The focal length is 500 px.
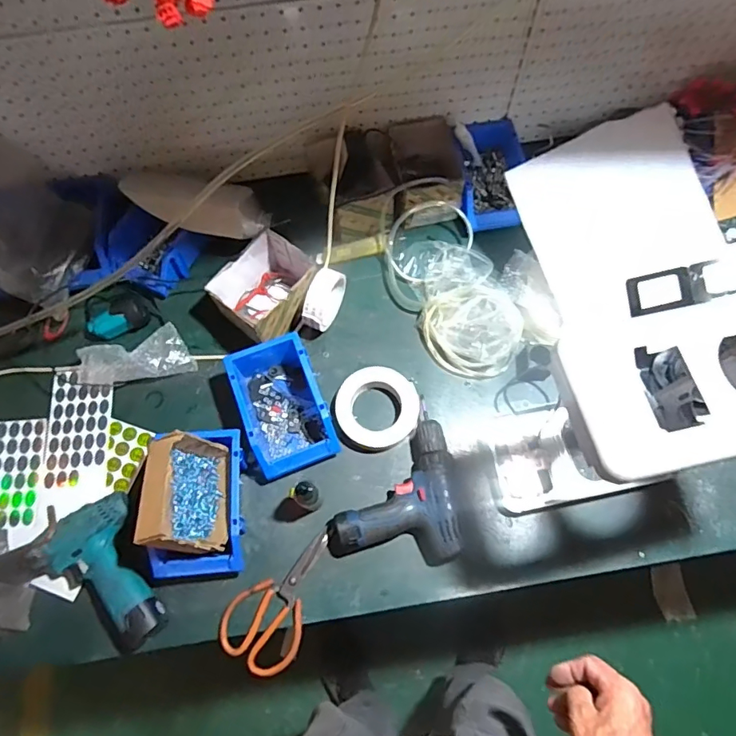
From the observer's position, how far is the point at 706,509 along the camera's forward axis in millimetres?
708

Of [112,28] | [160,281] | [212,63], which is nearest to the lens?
[112,28]

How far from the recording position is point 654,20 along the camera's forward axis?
74.4 centimetres

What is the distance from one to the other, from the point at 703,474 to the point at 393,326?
50.3 cm

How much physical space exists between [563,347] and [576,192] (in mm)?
245

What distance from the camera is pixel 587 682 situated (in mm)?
509

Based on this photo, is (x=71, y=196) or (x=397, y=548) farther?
(x=71, y=196)

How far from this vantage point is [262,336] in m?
0.746

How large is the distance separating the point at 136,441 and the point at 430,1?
0.748 meters

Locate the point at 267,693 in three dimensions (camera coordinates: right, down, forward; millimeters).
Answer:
(-259, 840, 1289)

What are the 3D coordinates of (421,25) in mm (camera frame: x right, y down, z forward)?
(74, -478, 697)

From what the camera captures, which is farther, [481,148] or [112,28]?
[481,148]

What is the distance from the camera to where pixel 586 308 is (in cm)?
74.0

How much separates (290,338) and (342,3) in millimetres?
449

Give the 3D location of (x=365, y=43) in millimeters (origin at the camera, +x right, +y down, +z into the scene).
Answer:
(-4, -458, 704)

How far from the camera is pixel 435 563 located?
677mm

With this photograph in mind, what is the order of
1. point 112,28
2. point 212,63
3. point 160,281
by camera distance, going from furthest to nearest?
point 160,281, point 212,63, point 112,28

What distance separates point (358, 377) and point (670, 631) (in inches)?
45.43

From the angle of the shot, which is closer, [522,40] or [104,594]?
[104,594]

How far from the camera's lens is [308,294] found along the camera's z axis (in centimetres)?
74.8

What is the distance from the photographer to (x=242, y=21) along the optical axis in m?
0.653

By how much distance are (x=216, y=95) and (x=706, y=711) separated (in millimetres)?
1694

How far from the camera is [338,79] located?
75.0cm
